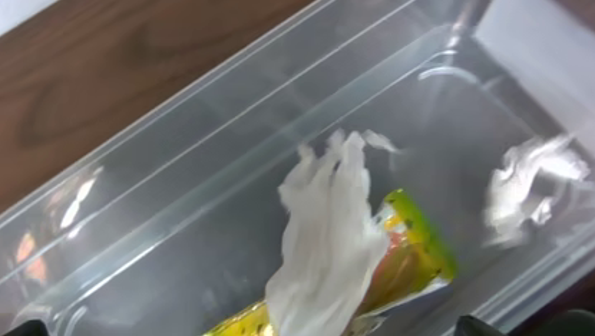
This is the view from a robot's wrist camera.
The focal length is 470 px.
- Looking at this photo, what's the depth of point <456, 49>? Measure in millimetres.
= 277
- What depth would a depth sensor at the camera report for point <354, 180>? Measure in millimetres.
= 215
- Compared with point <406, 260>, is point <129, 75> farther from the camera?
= Yes.
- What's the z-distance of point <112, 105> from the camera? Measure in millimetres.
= 303
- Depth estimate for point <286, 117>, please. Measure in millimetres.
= 255
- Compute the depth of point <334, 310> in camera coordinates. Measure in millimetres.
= 200
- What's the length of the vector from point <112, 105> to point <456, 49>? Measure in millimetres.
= 216
